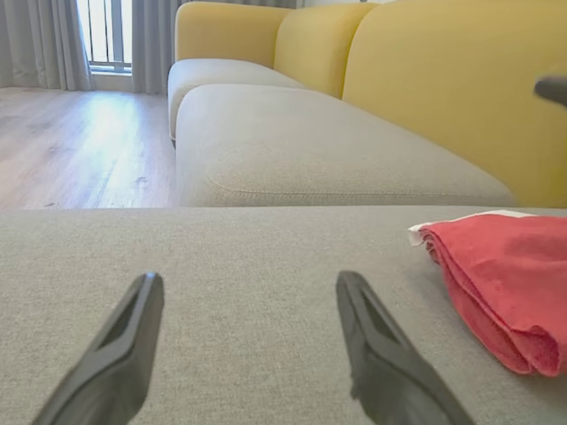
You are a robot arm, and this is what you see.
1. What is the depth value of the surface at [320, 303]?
The surface at [320, 303] sits about 30.0cm away.
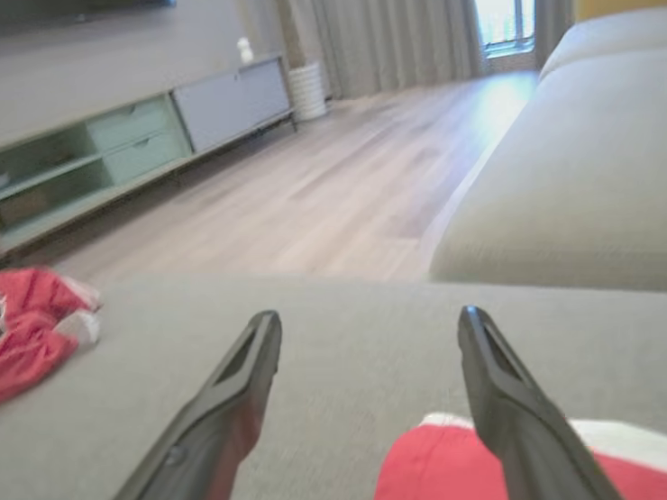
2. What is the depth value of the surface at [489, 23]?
The surface at [489, 23] sits about 337.0cm away.
